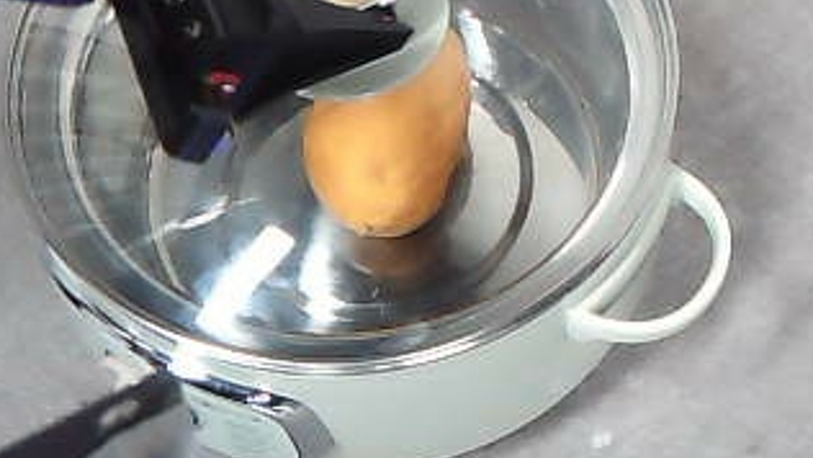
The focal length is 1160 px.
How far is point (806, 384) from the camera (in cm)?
52.0
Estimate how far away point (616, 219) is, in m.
0.407
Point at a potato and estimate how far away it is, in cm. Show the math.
Position in the image: (382, 153)
Opposite edges: (315, 192), (467, 111)
Apparent size = √((467 − 315)² + (192 − 111)²) = 172 px
Real size ≈ 6.9 cm
Distance = focal length × real size ÷ apparent size = 1160 × 6.9 ÷ 172 = 46.5 cm
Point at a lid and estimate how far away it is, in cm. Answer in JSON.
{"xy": [214, 253], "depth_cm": 48.0}
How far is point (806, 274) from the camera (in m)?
0.545
